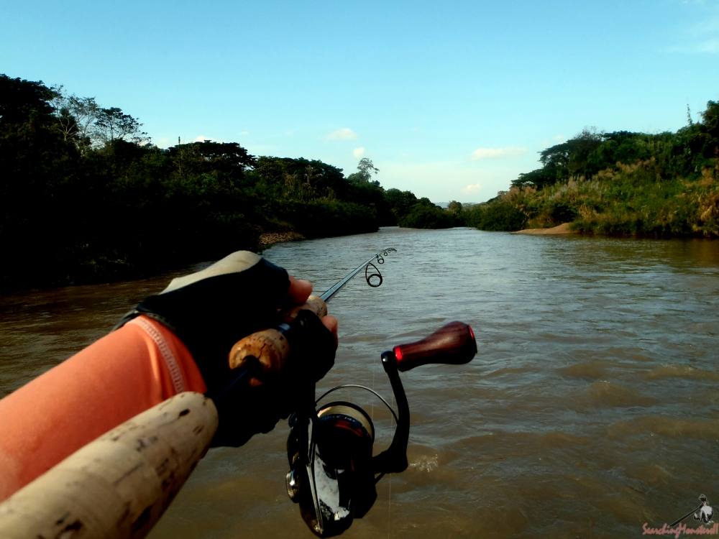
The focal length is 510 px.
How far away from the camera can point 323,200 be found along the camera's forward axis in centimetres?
4931

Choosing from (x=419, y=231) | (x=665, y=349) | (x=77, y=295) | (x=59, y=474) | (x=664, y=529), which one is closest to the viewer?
(x=59, y=474)

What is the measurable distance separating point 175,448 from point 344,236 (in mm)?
40560

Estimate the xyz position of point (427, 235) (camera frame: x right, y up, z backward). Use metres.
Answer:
(4.56, 2.29, -34.41)

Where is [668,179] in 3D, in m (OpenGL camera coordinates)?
(15.76, 4.60, -26.16)

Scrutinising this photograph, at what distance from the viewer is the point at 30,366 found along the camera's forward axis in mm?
4785

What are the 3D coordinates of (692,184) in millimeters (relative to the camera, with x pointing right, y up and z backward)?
(13104, 3358, -20203)

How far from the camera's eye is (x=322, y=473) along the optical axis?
1.29 meters

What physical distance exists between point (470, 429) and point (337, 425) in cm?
182

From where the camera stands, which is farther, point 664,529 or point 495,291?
point 495,291

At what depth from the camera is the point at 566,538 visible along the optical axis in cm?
200

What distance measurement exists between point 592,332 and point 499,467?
2.98 metres

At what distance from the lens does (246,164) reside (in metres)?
54.3

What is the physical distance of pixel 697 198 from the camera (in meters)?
18.3

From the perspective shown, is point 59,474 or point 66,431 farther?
point 66,431

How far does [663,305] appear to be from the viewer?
247 inches

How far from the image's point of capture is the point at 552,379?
374 centimetres

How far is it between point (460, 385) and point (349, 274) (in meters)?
1.14

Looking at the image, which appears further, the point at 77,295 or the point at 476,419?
the point at 77,295

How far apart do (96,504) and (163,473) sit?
0.38 ft

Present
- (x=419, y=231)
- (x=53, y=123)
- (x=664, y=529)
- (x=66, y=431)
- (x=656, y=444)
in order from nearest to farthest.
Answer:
1. (x=66, y=431)
2. (x=664, y=529)
3. (x=656, y=444)
4. (x=53, y=123)
5. (x=419, y=231)

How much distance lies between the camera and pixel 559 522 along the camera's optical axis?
2.11 meters

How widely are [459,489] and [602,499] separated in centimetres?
61
